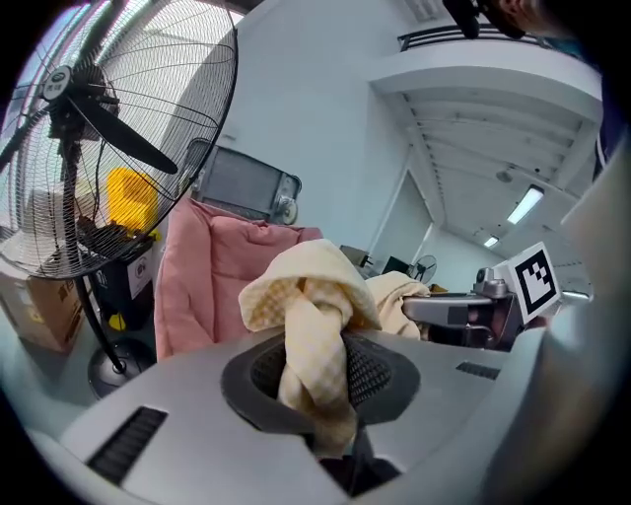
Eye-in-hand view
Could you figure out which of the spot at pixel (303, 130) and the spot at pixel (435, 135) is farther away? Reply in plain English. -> The spot at pixel (435, 135) is the more distant one.
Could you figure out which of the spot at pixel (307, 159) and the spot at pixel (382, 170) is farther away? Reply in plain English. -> The spot at pixel (382, 170) is the more distant one.
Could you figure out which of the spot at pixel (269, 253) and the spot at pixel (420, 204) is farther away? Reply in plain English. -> The spot at pixel (420, 204) is the more distant one.
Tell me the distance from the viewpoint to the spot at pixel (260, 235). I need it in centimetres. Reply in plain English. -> 53.5 cm, roughly.
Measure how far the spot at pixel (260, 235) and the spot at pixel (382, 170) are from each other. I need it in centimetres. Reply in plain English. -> Around 179.6 cm, point to point.
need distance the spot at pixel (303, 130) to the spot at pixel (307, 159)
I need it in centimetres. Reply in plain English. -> Looks like 22.3 cm.
